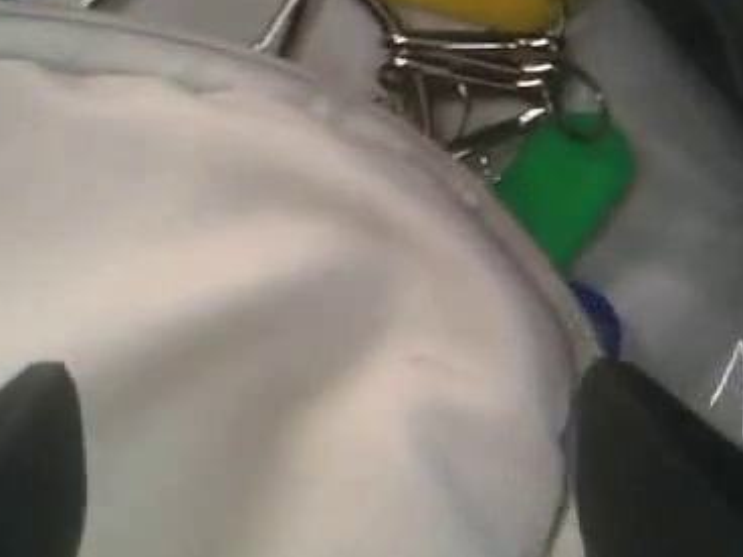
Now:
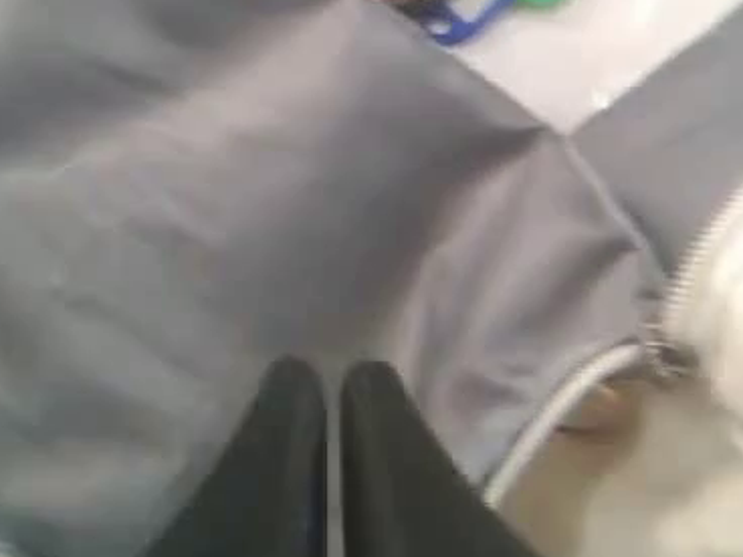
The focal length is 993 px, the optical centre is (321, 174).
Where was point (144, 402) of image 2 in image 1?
out of view
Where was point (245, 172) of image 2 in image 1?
out of view
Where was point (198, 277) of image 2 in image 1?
out of view
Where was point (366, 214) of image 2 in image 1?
out of view
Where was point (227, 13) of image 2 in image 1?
out of view
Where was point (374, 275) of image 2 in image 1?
out of view
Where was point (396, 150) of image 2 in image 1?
out of view
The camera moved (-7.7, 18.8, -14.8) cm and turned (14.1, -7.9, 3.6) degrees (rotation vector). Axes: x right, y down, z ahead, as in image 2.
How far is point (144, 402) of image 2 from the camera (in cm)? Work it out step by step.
Same point in image 1: out of view, so can't triangulate
Depth by eye ≈ 29.7 cm
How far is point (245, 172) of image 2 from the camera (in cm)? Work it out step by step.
Same point in image 1: out of view, so can't triangulate
Depth by eye ≈ 30.1 cm
